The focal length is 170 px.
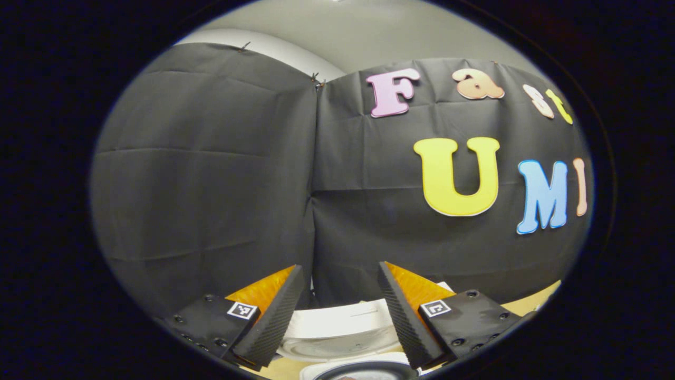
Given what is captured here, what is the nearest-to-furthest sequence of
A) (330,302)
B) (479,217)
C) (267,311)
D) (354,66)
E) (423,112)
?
(267,311), (479,217), (423,112), (330,302), (354,66)

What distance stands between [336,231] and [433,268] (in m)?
0.480

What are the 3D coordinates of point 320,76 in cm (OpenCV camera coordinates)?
(-13.9, -108.1, 107.5)

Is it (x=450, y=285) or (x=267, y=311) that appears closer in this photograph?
(x=267, y=311)

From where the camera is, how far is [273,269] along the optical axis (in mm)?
661

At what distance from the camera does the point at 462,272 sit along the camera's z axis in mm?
434

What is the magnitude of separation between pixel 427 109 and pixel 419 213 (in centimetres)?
50.3

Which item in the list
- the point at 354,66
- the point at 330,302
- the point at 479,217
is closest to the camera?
the point at 479,217

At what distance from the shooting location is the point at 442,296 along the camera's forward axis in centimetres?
7.0

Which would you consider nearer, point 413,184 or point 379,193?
point 413,184

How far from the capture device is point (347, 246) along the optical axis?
735 millimetres

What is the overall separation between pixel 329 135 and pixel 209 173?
0.651 metres

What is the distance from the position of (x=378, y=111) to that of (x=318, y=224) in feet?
2.378

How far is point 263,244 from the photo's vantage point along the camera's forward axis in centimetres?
64.8

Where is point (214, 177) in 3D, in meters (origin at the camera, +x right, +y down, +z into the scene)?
(-0.450, -0.059, 0.496)

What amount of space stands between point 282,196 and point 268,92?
623 mm

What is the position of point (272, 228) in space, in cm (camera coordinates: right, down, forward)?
(-29.0, 18.7, 69.7)

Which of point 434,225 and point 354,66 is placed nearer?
point 434,225

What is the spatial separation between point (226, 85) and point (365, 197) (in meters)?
0.862

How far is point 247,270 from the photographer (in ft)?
1.845

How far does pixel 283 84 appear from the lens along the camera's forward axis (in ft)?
2.460

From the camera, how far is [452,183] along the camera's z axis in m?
0.497

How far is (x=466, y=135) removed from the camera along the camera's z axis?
0.463 metres
